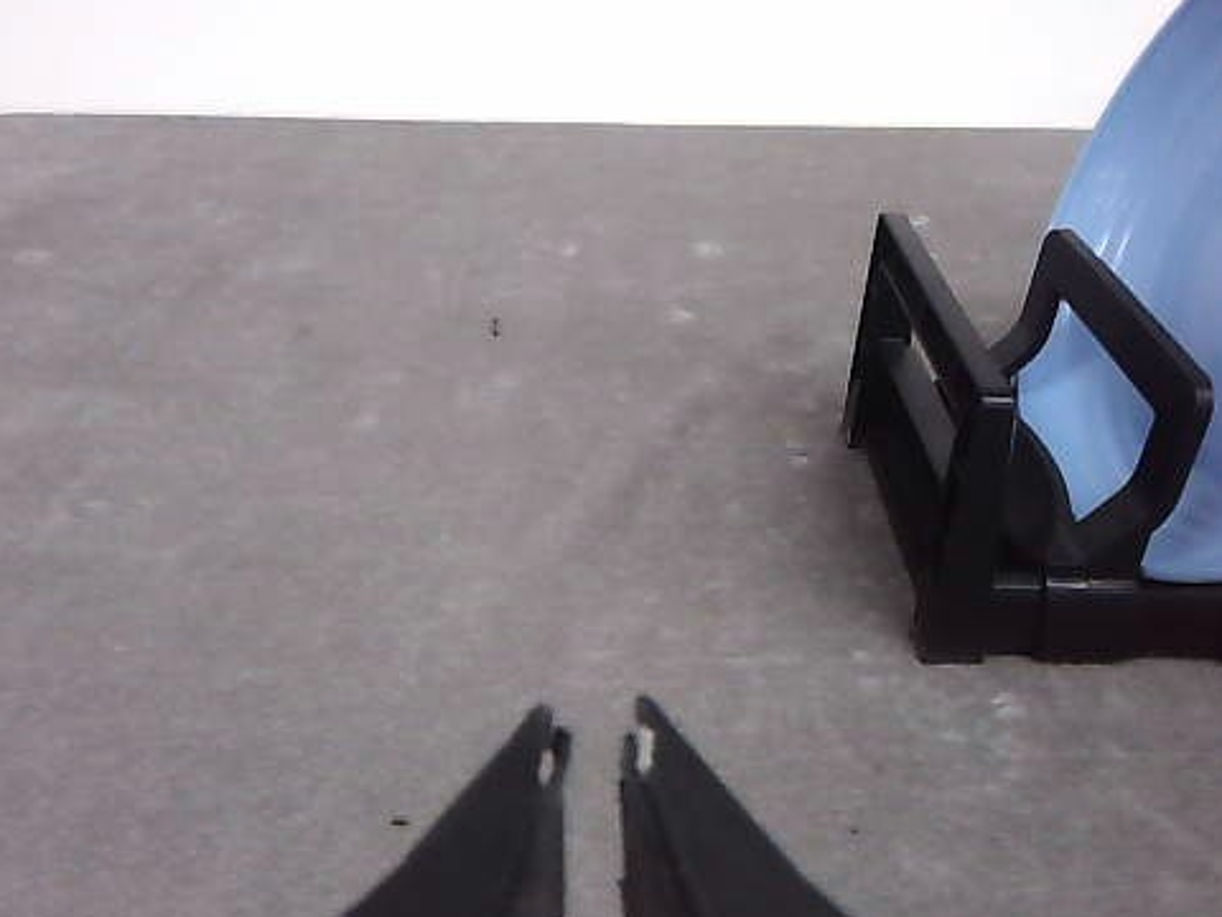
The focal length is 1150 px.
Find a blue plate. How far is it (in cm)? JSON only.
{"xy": [1220, 184], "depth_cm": 35.7}
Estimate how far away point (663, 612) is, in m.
0.321
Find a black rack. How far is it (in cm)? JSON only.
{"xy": [1011, 576], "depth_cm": 30.3}
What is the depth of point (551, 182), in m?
0.623
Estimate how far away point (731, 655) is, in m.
0.306
